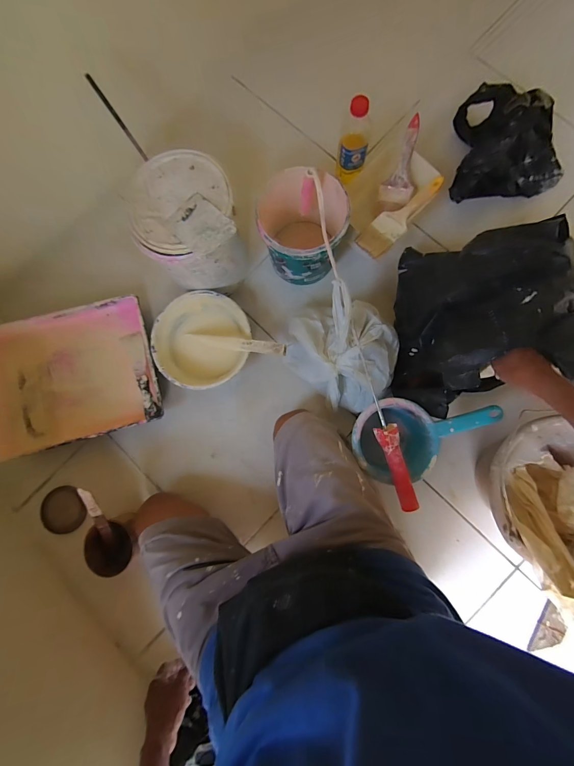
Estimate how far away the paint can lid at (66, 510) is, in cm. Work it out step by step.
Opposite edges: (63, 485), (63, 534)
Real size: about 10.4 cm
Size in the image = 534 - 485 = 49 px
Focal length: about 320 px
Distance = focal length * real size / size in the image = 320 * 10.4 / 49 = 67.9 cm
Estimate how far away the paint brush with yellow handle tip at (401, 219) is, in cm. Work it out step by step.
Opposite edges: (438, 175), (365, 251)
Real size: about 20.5 cm
Size in the image = sqrt((438 - 365)^2 + (251 - 175)^2) = 105 px
Distance = focal length * real size / size in the image = 320 * 20.5 / 105 = 62.5 cm
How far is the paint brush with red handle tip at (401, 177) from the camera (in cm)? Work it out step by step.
Opposite edges: (420, 118), (378, 209)
Real size: about 20.7 cm
Size in the image = sqrt((420 - 378)^2 + (209 - 118)^2) = 100 px
Distance = focal length * real size / size in the image = 320 * 20.7 / 100 = 66.2 cm
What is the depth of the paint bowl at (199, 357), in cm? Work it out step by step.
Opposite edges: (150, 336), (251, 336)
Real size: about 21.4 cm
Size in the image = 251 - 150 = 101 px
Distance = focal length * real size / size in the image = 320 * 21.4 / 101 = 67.8 cm
